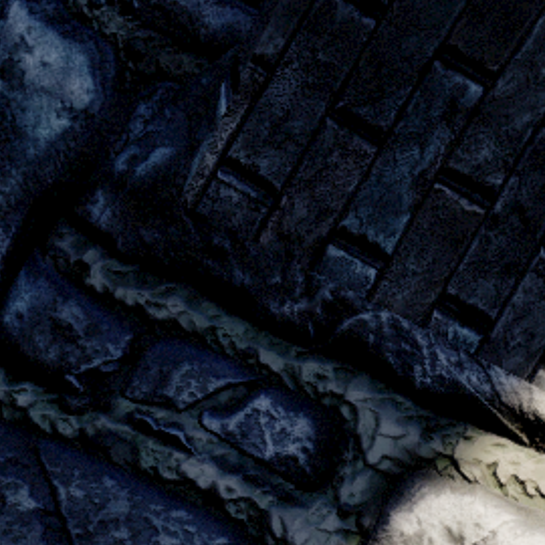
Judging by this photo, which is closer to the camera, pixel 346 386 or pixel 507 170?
pixel 507 170

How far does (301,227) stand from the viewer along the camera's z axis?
1057mm

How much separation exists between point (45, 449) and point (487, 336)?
69 cm

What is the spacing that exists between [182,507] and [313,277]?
39cm

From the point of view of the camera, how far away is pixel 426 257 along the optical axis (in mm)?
1054

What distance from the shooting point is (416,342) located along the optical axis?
1090 mm

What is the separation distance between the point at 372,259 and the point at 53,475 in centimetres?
56

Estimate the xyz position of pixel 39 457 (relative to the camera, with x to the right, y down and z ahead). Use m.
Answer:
(-0.32, 0.25, 1.12)

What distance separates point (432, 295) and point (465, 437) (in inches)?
9.5

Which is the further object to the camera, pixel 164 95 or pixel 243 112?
pixel 164 95

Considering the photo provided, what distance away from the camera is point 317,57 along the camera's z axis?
3.23ft

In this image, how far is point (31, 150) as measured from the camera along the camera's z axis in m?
1.13

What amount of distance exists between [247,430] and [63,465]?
0.27 meters

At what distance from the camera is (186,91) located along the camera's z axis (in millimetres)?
1071

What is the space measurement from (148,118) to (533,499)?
906mm

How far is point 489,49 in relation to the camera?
0.92 meters

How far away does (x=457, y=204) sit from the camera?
1027mm

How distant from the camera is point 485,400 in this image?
1.10 metres

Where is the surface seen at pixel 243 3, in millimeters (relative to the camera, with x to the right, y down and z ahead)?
(-51, -451, 1048)

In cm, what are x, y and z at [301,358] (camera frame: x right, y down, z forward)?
(6, 13, 110)
